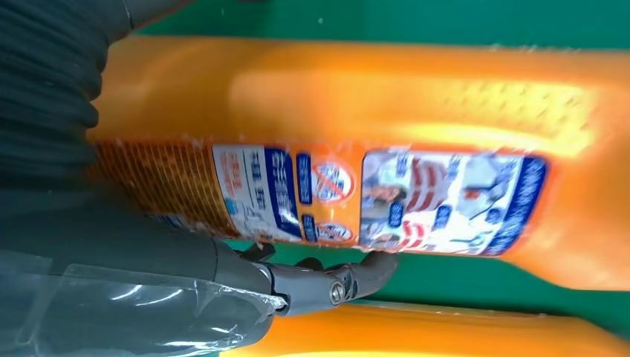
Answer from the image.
Prompt: From the viewpoint of this shot, is the spot at <557, 343> under 7 cm away?
Response: No.

Prompt: Tell me the distance from the viewpoint to the spot at <533, 309>. In centimeters, please. Number only.
Response: 19.8

Prompt: Camera-to-spot at <524, 292> range in centimeters? Number only.
Response: 19.3

Prompt: Distance between the spot at <557, 343> and the spot at <533, 309> please
In centimeters, please. Number only.
Response: 2.4

